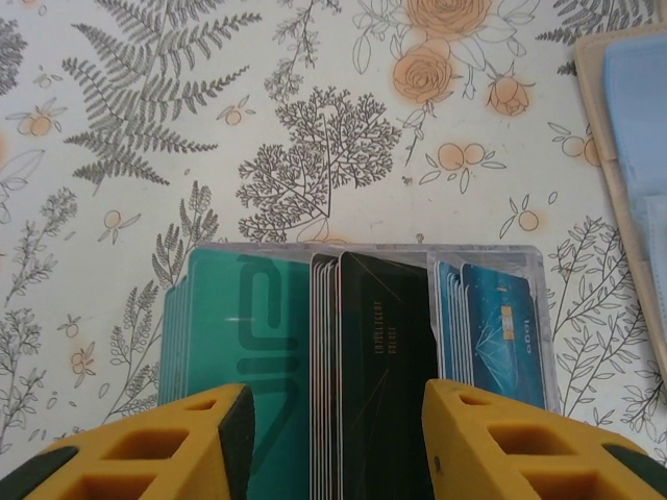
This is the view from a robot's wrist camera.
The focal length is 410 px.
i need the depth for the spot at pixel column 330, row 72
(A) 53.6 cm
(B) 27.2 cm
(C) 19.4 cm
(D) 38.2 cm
C
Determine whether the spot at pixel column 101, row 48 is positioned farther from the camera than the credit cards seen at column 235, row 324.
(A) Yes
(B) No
A
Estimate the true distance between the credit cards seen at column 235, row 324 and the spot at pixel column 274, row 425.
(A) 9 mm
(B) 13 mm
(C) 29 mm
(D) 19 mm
C
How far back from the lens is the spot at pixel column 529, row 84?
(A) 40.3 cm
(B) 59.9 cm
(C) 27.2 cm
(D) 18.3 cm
D
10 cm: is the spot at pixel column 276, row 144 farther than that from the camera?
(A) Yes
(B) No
A
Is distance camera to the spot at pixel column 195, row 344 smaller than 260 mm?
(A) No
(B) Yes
B
